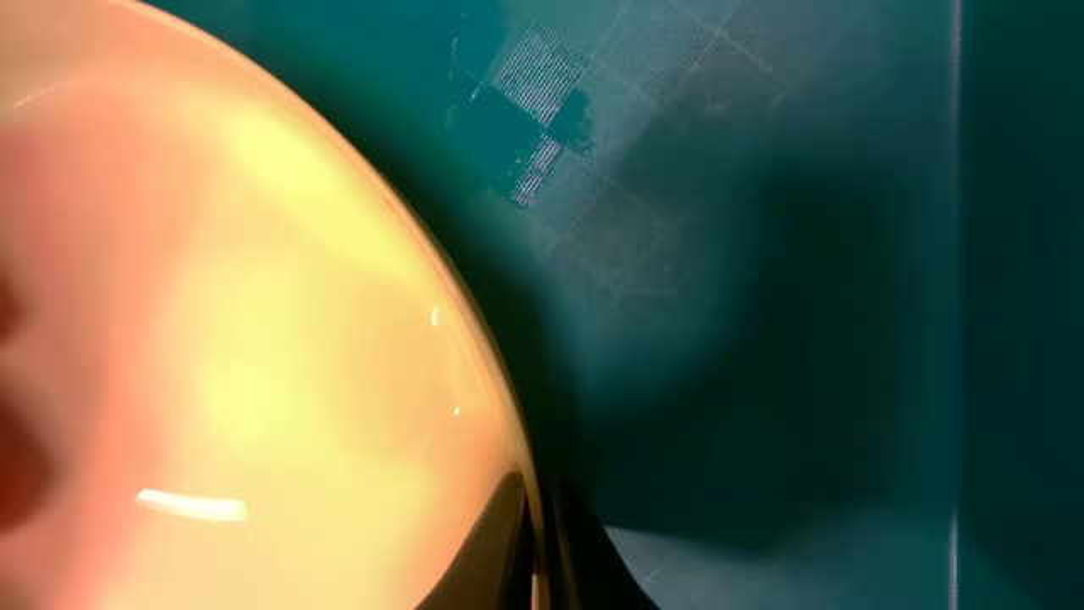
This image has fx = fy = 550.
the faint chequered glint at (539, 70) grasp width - 11 mm.
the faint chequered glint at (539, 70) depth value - 85 mm.
